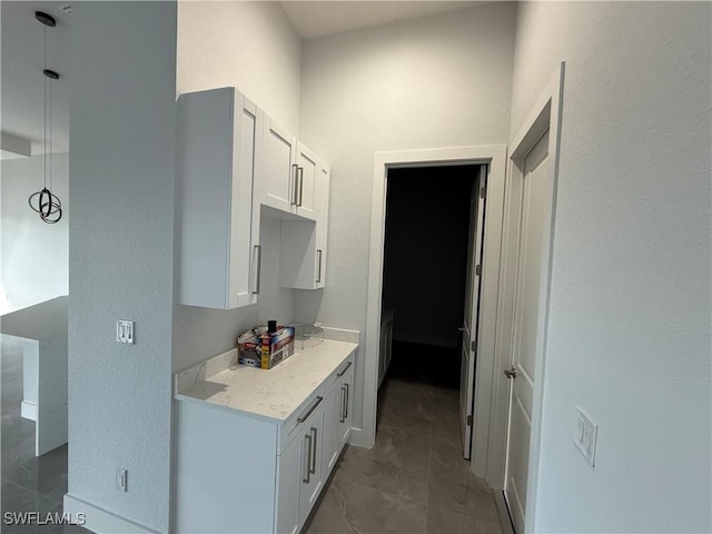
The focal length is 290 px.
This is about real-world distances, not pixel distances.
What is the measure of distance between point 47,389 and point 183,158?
7.33 ft

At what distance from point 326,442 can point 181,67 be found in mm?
2191

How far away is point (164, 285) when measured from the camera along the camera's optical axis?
142 cm

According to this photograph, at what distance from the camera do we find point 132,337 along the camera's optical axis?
148 cm

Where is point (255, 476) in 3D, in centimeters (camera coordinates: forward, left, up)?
(133, 46, -95)

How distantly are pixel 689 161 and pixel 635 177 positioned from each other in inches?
5.9

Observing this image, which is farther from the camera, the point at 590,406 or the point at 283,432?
the point at 283,432

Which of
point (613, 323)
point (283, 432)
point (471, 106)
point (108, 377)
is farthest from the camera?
point (471, 106)

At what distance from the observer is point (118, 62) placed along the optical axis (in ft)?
4.86

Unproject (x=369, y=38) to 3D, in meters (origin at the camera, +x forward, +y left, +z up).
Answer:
(2.29, -0.11, 1.78)

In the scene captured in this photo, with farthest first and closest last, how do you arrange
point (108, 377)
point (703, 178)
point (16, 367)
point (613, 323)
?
point (16, 367) > point (108, 377) > point (613, 323) > point (703, 178)

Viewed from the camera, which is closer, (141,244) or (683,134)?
(683,134)

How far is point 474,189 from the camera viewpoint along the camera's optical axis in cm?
251

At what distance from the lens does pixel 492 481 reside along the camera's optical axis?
2016 millimetres

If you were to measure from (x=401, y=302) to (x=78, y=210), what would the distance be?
4.60 metres

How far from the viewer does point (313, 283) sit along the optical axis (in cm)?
224

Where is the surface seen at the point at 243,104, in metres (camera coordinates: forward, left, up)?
(1.34, 0.51, 0.74)

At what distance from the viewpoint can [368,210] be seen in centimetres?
231

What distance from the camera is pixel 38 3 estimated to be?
71.6 inches

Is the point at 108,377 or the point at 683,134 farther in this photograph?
the point at 108,377

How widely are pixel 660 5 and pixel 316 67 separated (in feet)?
7.67

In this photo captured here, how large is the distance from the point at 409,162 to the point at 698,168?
1824 millimetres

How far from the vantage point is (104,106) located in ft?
4.97
